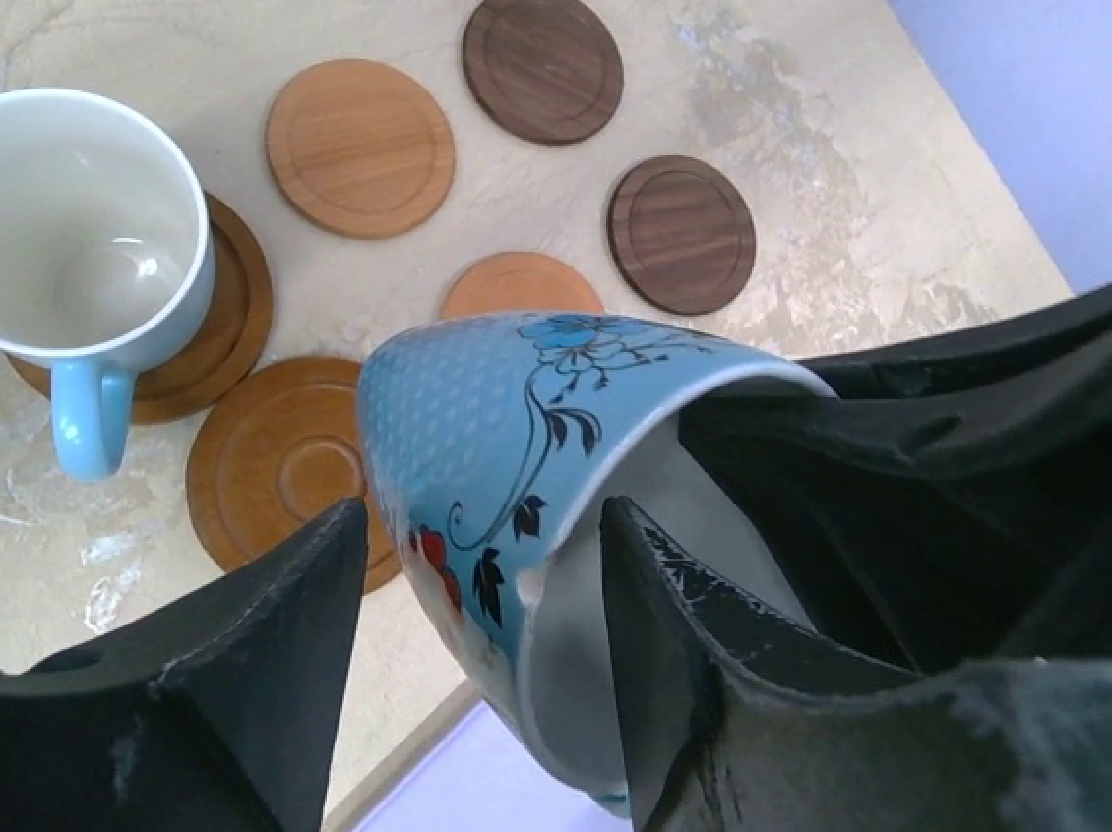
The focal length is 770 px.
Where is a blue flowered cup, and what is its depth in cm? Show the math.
Position in the image: (504, 421)
Opposite edges: (544, 765), (605, 317)
Size in pixels = √((605 - 544)² + (765 - 317)²) = 452 px
Actual size ≈ 7.9 cm
Depth = focal length · actual size / size in pixels = 770 · 7.9 / 452 = 13.5 cm
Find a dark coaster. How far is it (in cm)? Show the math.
Position in the image: (544, 71)
Opposite edges: (482, 3), (603, 124)
Size in pixels = √((603 - 482)² + (124 - 3)²) = 171 px
Actual size ≈ 8.9 cm
Depth = focal length · actual size / size in pixels = 770 · 8.9 / 171 = 40.1 cm
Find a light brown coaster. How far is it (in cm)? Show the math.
Position in the image: (361, 142)
Opposite edges: (268, 148), (453, 148)
Size in pixels = 453 - 268 = 185 px
Actual size ≈ 8.8 cm
Depth = focal length · actual size / size in pixels = 770 · 8.8 / 185 = 36.6 cm
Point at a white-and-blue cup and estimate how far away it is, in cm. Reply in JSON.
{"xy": [54, 221], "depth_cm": 28.5}
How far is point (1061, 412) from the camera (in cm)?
7.1
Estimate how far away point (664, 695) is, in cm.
8.0
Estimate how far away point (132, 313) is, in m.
0.32
